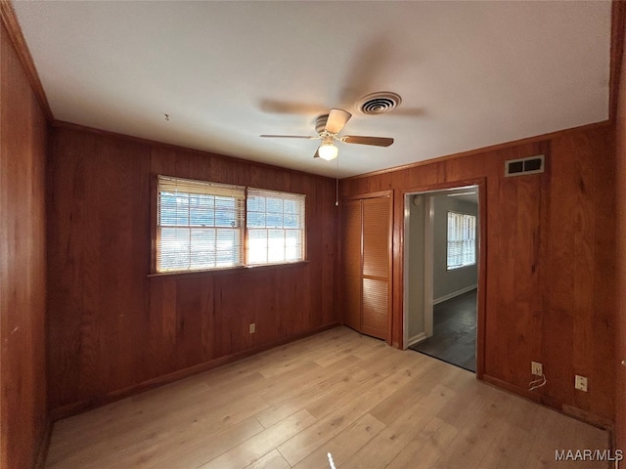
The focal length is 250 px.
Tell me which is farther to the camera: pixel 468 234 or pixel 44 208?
pixel 468 234

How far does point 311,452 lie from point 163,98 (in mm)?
2657

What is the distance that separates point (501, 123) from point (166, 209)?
3156mm

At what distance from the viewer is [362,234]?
3.87 metres

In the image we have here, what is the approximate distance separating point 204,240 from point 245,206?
2.12ft

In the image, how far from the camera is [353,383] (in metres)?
2.59

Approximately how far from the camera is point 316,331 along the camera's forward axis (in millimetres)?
3871

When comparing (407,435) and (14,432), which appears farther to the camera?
(407,435)

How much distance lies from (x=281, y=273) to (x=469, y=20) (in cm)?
304

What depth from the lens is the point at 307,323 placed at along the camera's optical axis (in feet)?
12.4

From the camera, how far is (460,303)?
5.42 metres

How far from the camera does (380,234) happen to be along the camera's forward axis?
3639 millimetres

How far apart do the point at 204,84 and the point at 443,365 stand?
358cm

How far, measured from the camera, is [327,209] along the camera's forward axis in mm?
4082

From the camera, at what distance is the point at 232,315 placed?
3.04m

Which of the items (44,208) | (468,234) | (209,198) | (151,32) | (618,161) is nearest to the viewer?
(151,32)

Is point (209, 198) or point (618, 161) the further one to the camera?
point (209, 198)

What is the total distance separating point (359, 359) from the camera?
10.2 feet

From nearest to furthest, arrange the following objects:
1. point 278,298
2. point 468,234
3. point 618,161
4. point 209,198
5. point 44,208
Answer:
point 618,161 < point 44,208 < point 209,198 < point 278,298 < point 468,234

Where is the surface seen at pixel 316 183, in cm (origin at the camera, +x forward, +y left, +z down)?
(393, -5, -80)

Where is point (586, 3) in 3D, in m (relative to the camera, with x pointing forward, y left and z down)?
(0.99, -1.07, -0.91)

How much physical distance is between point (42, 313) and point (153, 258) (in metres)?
0.83

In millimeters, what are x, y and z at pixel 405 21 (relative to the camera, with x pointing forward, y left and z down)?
(1066, -393, -908)
